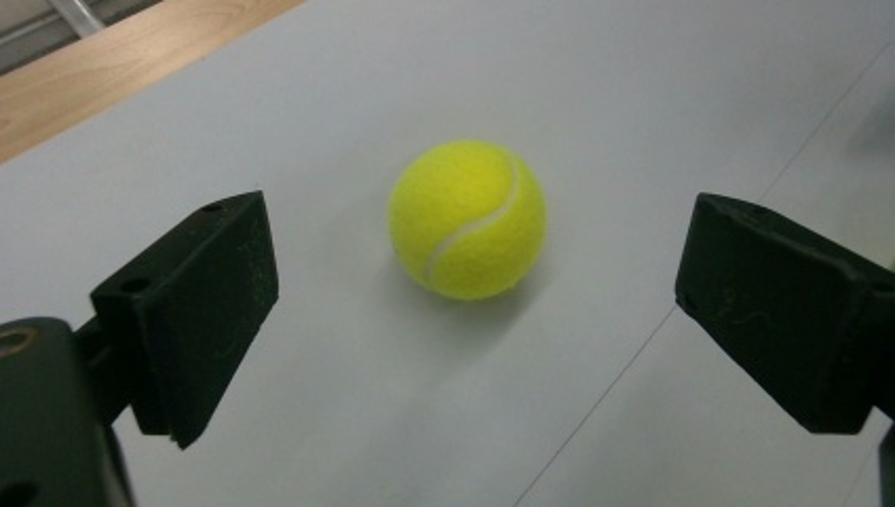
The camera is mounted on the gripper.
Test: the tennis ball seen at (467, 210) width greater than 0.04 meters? yep
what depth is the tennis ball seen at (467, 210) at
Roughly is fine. 0.17 meters
